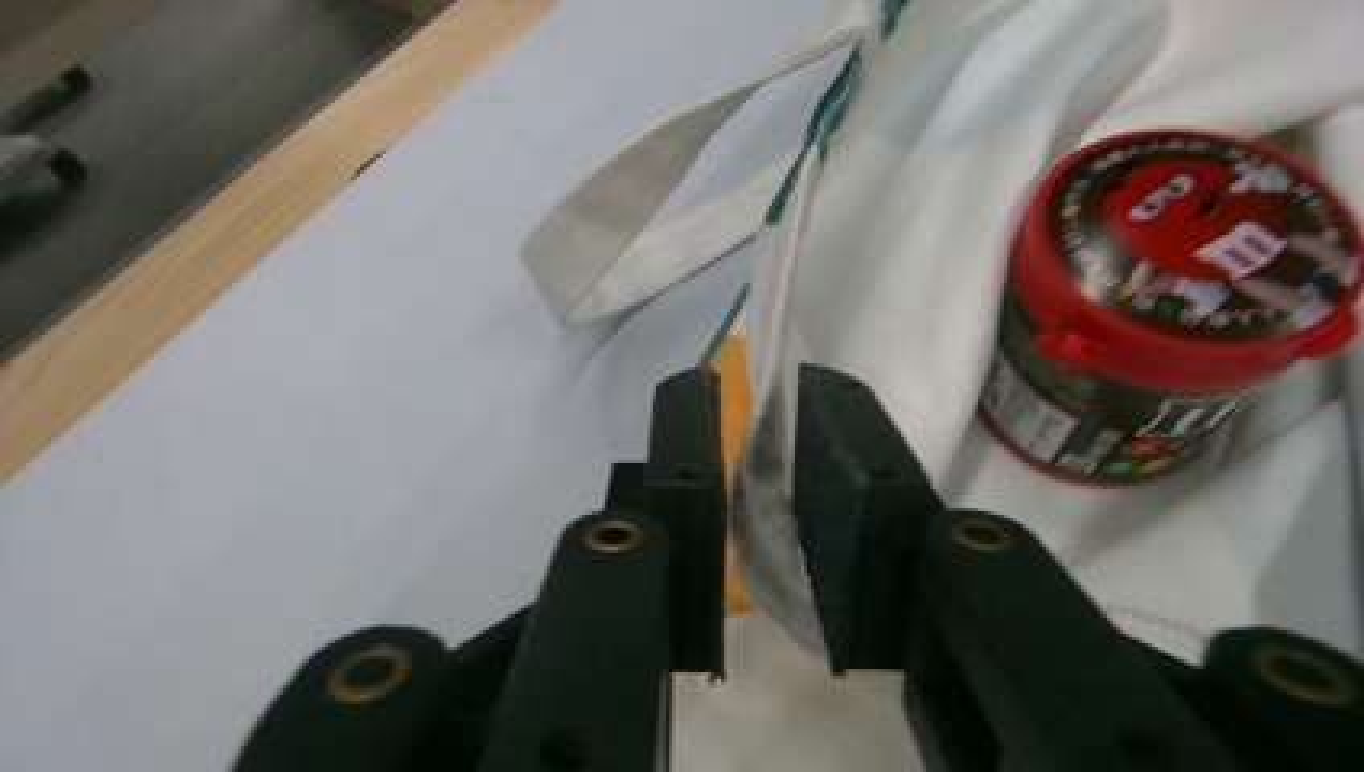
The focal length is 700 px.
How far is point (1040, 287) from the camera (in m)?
0.155
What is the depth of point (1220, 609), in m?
0.162
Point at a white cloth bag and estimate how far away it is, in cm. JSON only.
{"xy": [982, 85], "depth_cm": 21.8}
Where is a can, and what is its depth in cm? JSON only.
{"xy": [1182, 291], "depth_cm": 14.2}
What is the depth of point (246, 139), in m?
1.391
